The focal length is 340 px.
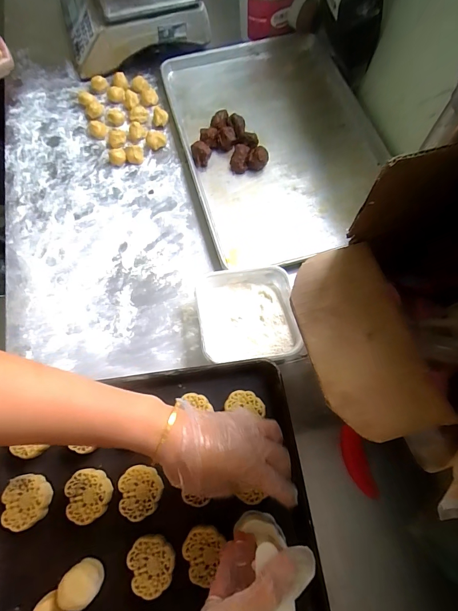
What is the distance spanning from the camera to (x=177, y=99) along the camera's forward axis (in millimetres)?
793

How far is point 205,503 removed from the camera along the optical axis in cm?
42.4

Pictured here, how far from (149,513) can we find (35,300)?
41.0cm

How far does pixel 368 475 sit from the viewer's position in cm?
48.2

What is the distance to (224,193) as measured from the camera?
2.276 ft

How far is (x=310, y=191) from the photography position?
694 mm

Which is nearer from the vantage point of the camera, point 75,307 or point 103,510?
point 103,510

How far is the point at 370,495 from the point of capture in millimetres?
479

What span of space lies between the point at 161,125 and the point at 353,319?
0.69 meters

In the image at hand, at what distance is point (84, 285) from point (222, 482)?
0.43 meters

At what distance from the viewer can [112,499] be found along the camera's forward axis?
1.445ft

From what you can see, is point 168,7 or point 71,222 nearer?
point 71,222

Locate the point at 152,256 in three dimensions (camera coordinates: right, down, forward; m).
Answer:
(-0.145, -0.093, 0.638)

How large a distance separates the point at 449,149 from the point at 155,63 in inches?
32.38

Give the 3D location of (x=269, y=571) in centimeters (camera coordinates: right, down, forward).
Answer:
(3.3, 22.0, 27.9)

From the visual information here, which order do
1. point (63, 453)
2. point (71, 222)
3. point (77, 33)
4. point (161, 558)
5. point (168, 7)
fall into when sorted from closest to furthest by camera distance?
point (161, 558) → point (63, 453) → point (71, 222) → point (168, 7) → point (77, 33)

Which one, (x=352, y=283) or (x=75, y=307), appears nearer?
(x=352, y=283)

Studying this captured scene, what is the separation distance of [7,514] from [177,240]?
48.3 cm

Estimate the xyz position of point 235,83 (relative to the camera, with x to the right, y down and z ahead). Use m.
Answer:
(0.016, -0.529, 0.802)

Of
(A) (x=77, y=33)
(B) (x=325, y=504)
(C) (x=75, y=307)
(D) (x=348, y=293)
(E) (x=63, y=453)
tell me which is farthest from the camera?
(A) (x=77, y=33)

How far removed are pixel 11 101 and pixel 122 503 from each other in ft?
2.98

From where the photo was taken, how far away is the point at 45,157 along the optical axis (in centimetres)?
72.7

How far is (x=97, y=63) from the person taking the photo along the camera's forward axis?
0.79m
